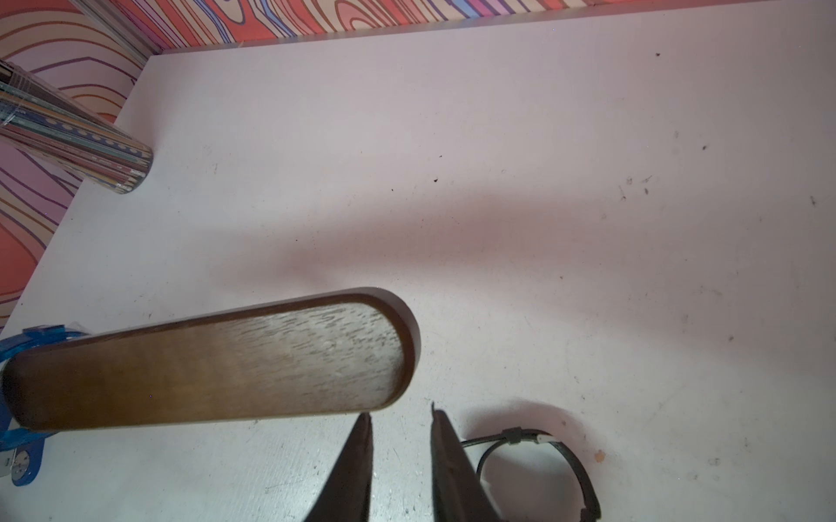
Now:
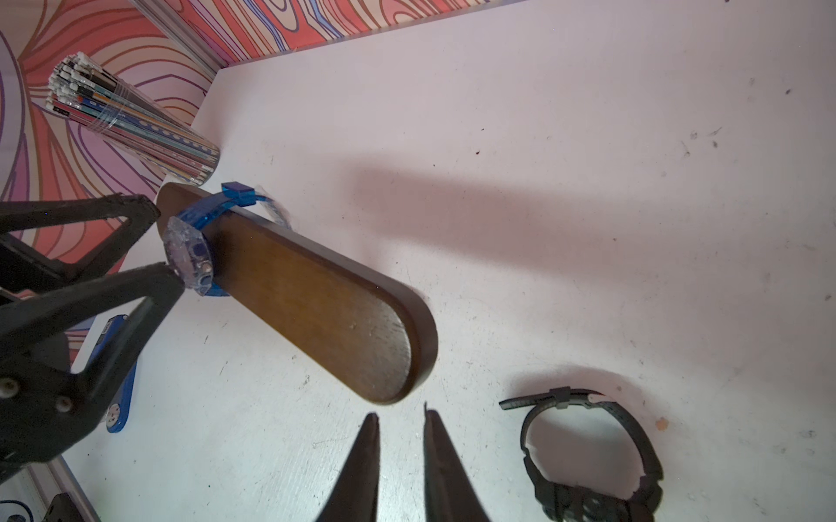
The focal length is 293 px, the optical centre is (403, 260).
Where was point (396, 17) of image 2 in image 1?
[353, 23]
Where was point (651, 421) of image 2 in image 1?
[590, 454]
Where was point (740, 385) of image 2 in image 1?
[663, 418]
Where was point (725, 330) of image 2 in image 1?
[652, 367]
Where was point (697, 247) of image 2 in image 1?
[631, 288]
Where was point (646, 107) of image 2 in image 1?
[590, 149]
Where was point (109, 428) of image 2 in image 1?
[15, 481]
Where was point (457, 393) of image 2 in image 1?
[415, 430]
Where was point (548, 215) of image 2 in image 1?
[503, 250]
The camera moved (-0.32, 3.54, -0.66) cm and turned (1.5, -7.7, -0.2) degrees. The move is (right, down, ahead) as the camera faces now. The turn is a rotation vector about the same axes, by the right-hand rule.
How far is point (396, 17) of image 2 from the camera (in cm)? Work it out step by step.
Match in image 1: (353, 23)
Lens distortion: small, but non-square pixels can throw off triangulation
Estimated depth ~ 45.7 cm
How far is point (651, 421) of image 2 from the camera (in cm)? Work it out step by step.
Match in image 1: (590, 454)
Lens distortion: small, but non-square pixels can throw off triangulation
Estimated depth ~ 19.0 cm
